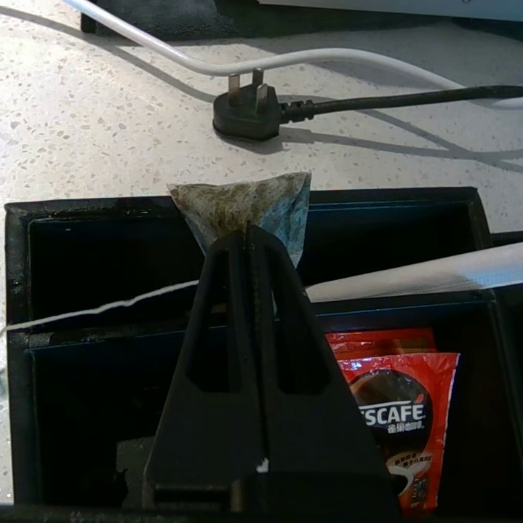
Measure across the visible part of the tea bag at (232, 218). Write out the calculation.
True size ≈ 3.7 cm
Endpoints: (184, 218), (306, 218)
Size in the image = 306 - 184 = 122 px
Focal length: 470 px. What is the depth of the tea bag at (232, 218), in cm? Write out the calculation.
Distance from the camera = focal length × true size / size in the image = 470 × 3.7 / 122 = 14.3 cm
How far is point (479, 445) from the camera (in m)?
0.169
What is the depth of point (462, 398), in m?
0.175
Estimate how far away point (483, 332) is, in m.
0.167
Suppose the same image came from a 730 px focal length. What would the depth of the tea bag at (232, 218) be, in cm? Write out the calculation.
Distance from the camera = focal length × true size / size in the image = 730 × 3.7 / 122 = 22.1 cm
